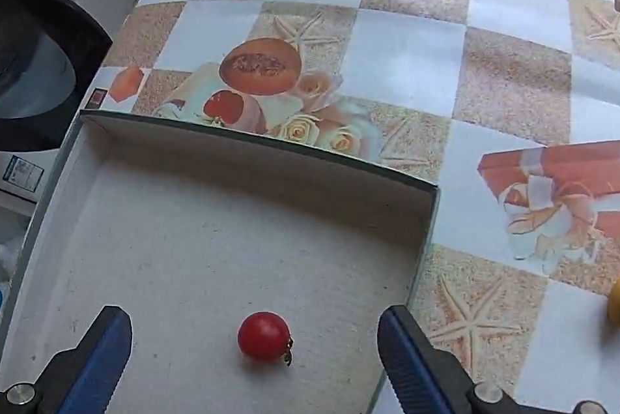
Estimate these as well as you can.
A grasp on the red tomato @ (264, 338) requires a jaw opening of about 1 in.
